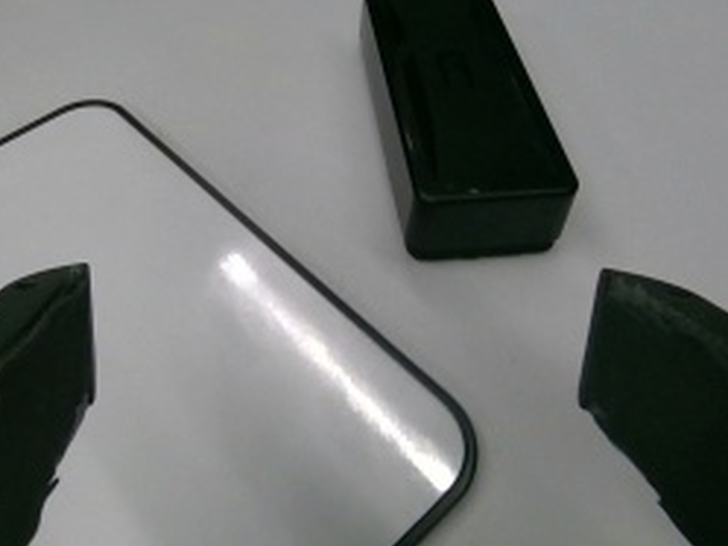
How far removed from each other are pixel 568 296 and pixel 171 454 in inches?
4.88

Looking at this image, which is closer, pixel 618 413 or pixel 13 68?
pixel 618 413

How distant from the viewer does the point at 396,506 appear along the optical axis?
0.517 ft

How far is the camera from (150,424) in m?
0.165

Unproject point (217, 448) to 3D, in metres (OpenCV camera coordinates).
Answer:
(-0.038, 0.046, 0.163)

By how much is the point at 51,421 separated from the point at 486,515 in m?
0.115

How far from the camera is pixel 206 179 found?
220 millimetres

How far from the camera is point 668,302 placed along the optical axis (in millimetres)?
88

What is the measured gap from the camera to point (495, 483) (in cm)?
16.5

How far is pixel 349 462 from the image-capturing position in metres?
0.163

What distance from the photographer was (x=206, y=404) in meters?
0.170

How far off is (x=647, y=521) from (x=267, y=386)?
0.098 meters

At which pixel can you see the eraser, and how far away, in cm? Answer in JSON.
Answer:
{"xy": [466, 106], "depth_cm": 21.0}

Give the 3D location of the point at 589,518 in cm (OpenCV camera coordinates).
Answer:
(5.3, 5.9, 16.2)

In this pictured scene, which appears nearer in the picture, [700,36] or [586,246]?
[586,246]

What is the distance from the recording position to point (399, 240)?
0.689 feet

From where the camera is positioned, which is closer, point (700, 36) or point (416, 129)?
point (416, 129)

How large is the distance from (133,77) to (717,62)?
239 millimetres
